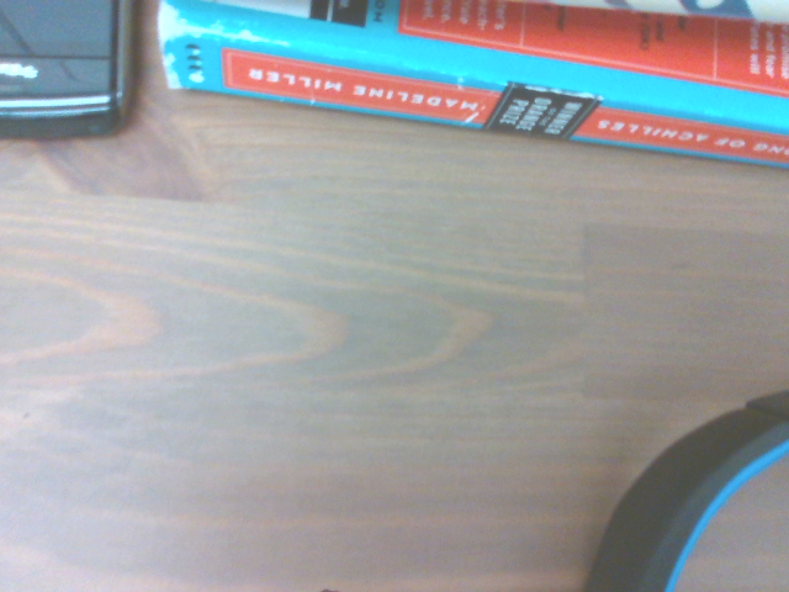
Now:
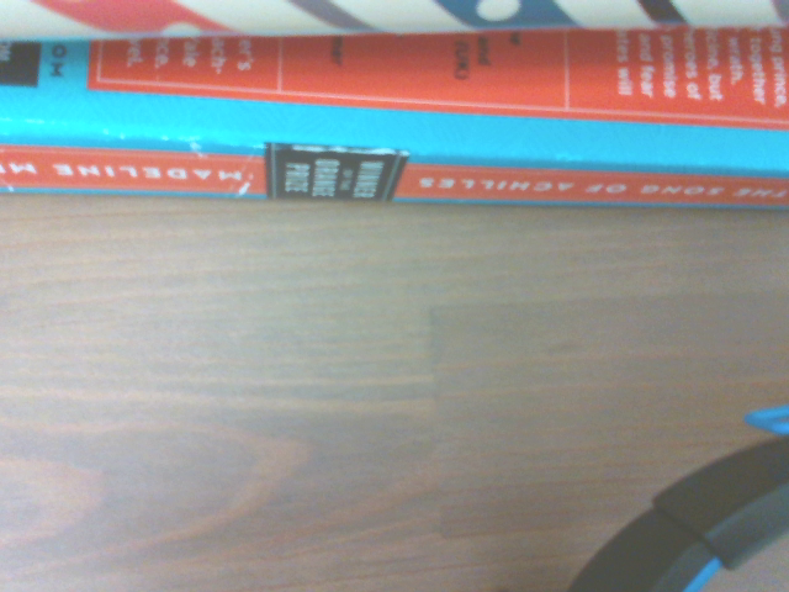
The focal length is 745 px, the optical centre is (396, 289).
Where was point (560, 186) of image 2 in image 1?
[698, 137]
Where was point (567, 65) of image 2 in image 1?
[716, 48]
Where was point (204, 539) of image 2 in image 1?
[415, 373]
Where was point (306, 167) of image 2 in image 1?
[526, 103]
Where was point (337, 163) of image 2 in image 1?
[549, 102]
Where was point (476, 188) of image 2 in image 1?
[637, 132]
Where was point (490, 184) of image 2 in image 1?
[648, 130]
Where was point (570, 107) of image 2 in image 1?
[716, 77]
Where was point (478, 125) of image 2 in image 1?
[654, 82]
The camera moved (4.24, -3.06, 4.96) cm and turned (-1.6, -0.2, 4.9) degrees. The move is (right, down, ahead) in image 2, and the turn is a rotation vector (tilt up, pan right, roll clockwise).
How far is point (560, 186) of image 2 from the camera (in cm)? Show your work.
In image 1: (698, 137)
Lens distortion: small
With the camera's turn undone = (698, 137) rotated by (1.6, 0.2, -4.9) degrees = (688, 89)
Disparity in x = 688 - 560 = 128 px
Pixels from centre = 688 - 396 = 292 px
Depth = (focal length * move right - pixels from centre * move ahead) / disparity = (745 * 4.24 - 292 * 4.96) / 128 = (3158.8 - 1448.32) / 128 = 1710.48 / 128 = 13.4 cm
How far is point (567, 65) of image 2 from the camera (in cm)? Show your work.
In image 1: (716, 48)
Lens distortion: small
With the camera's turn undone = (716, 48) rotated by (1.6, 0.2, -4.9) degrees = (699, -3)
Disparity in x = 699 - 567 = 132 px
Pixels from centre = 699 - 396 = 303 px
Depth = (focal length * move right - pixels from centre * move ahead) / disparity = (745 * 4.24 - 303 * 4.96) / 132 = (3158.8 - 1502.88) / 132 = 1655.92 / 132 = 12.5 cm
